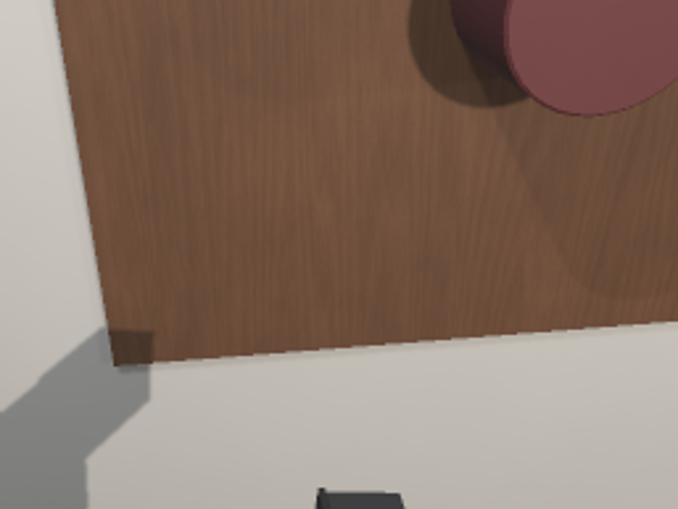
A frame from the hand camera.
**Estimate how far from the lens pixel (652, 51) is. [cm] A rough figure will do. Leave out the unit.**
19

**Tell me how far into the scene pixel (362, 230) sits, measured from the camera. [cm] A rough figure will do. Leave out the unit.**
25

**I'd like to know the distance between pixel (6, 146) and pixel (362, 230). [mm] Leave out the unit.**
110

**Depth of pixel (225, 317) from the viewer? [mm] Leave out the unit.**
251

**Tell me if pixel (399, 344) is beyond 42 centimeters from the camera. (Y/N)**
N

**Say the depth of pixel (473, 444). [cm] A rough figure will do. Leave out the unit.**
30

